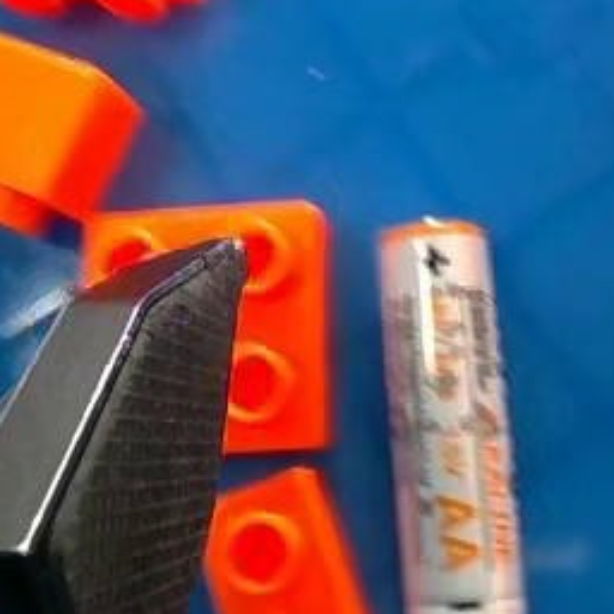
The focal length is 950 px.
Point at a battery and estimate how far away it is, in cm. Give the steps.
Pixel: (454, 468)
Endpoints: (393, 431), (507, 421)
Apparent size = √((507 - 393)² + (431 - 421)²) = 114 px
Real size ≈ 1.5 cm
Depth = focal length · real size / apparent size = 950 · 1.5 / 114 = 12.5 cm
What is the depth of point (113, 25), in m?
0.152
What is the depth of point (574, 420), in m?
0.126
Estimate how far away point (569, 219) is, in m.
0.135
